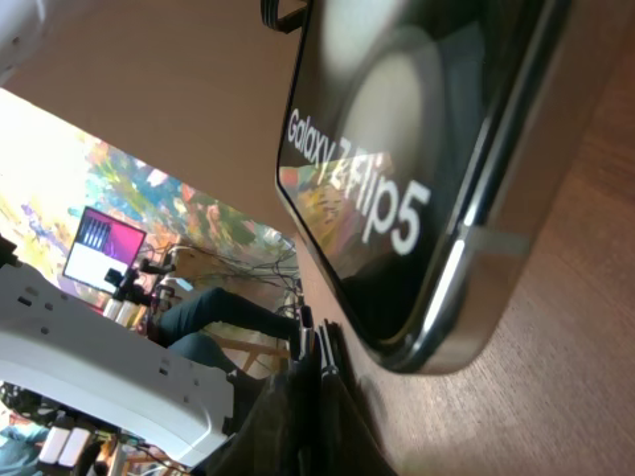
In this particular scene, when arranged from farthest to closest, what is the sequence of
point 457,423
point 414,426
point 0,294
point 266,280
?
point 266,280 → point 414,426 → point 457,423 → point 0,294

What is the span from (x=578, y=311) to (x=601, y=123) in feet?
0.539

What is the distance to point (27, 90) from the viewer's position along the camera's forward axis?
0.675 metres

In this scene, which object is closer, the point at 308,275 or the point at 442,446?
the point at 442,446

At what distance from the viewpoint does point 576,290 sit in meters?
0.313

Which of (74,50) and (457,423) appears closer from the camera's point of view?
(457,423)

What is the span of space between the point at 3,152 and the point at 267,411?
8.603ft

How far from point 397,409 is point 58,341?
30.1cm

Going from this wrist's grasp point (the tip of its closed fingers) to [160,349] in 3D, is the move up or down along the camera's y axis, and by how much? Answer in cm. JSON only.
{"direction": "down", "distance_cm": 5.6}

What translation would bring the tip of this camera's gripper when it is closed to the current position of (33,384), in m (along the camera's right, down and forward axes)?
(-0.189, 0.063, 0.188)

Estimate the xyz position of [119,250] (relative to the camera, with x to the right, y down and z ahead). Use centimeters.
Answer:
(-103.0, 6.6, 222.3)

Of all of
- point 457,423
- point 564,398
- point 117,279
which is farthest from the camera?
point 117,279

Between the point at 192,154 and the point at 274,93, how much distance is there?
0.607ft

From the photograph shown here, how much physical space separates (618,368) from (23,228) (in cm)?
272.0

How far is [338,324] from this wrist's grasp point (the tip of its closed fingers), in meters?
0.494

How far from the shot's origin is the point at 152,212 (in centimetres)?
239.4

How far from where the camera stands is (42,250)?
2.378m

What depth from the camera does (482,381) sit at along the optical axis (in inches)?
13.75

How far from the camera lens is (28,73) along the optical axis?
0.665 meters

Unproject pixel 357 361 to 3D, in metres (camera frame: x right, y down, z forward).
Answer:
(0.048, 0.146, 0.508)

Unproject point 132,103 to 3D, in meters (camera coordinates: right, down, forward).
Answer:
(-0.313, -0.228, 0.721)

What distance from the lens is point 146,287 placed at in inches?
82.01

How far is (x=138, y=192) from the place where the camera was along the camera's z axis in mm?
2332

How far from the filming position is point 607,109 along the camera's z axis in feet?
1.168

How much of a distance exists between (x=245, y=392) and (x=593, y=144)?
0.364 m

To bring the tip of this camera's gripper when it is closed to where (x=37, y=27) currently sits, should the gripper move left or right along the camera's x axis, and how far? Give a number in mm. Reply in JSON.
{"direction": "left", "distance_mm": 134}

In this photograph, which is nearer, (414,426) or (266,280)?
(414,426)
